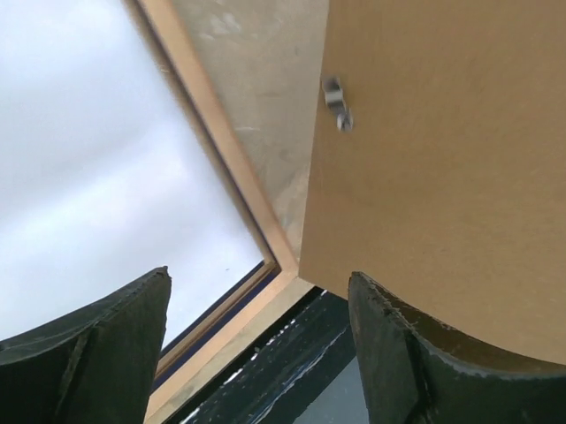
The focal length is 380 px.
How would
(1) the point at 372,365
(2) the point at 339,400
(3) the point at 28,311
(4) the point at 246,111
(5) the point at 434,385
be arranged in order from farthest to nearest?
(2) the point at 339,400 → (4) the point at 246,111 → (3) the point at 28,311 → (1) the point at 372,365 → (5) the point at 434,385

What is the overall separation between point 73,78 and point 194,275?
0.461ft

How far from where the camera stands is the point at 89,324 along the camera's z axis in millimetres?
88

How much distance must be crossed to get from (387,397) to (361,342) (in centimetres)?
2.8

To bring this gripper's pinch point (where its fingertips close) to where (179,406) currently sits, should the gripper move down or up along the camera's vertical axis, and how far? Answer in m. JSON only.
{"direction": "down", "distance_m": 0.124}

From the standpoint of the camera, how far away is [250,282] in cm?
29.6

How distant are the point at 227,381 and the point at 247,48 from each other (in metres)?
0.258

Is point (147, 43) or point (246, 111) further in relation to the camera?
point (246, 111)

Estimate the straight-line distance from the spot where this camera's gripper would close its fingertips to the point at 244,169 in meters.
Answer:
0.128

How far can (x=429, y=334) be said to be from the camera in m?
0.085

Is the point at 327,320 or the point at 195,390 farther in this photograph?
the point at 327,320

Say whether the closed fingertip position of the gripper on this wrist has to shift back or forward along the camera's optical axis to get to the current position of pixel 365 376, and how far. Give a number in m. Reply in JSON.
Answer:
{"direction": "back", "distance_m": 0.027}

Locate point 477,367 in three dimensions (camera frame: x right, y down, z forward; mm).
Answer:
(31, 25, 61)

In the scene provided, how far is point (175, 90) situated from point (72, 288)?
0.128 meters

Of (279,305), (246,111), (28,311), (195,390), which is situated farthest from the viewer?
(279,305)

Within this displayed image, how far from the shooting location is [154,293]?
4.97 inches

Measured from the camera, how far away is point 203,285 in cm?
27.0

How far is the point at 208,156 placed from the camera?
24.6 cm

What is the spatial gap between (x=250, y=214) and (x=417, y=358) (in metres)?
0.211

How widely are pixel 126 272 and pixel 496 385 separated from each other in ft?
0.723

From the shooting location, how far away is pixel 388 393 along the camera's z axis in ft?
0.318

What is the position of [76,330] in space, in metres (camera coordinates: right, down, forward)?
(-0.047, 0.027, 0.084)

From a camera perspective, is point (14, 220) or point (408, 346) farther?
point (14, 220)

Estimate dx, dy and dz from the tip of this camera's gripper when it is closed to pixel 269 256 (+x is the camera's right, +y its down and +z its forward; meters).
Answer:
(-0.002, 0.010, 0.154)

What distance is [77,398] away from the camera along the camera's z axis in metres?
0.077

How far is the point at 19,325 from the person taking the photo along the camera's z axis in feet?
0.661

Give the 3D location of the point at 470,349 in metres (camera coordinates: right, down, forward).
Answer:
(0.038, 0.028, 0.075)
